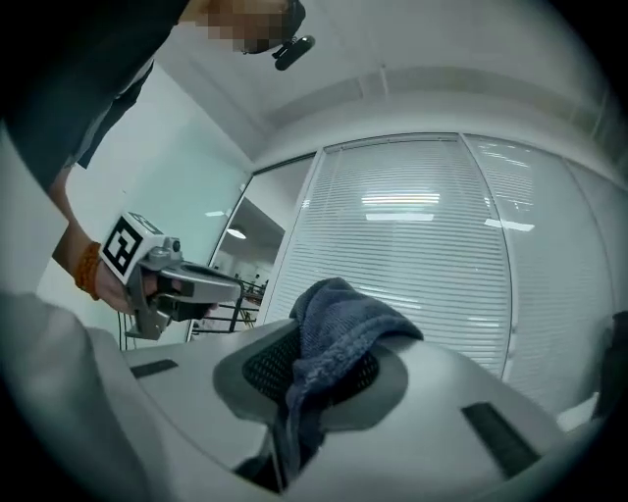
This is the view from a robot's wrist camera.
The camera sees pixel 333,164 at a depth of one thousand twenty-three millimetres.
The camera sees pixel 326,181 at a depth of nine hundred seventy-one millimetres.
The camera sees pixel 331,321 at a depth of seventy-nine millimetres.
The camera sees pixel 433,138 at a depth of seven hundred three millimetres.
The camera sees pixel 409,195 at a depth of six hundred sixty-one millimetres.
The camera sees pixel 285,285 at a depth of seven hundred sixty-three millimetres.
